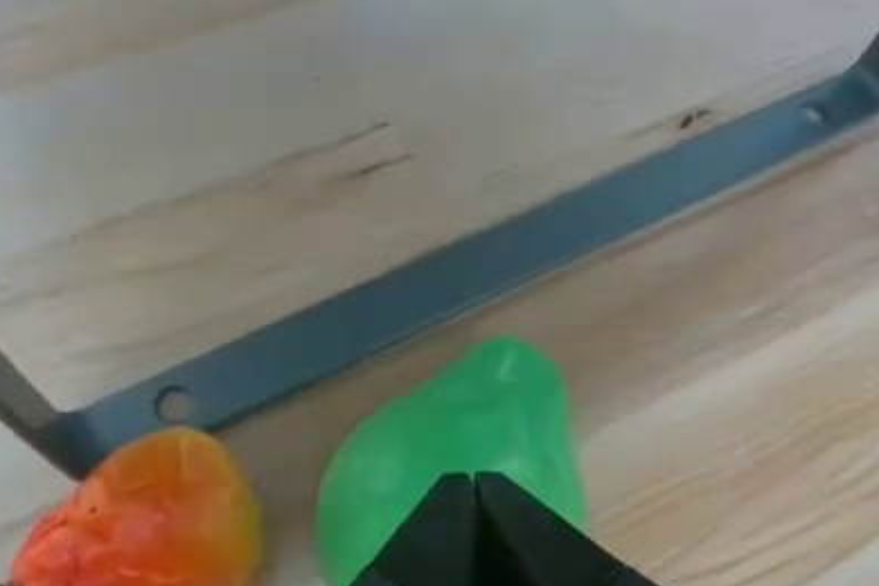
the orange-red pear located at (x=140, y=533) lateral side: left
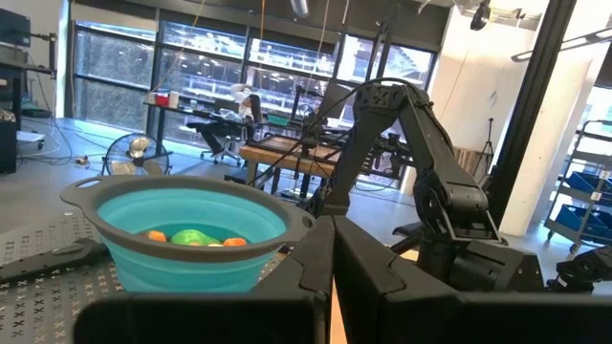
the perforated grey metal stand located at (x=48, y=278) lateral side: left
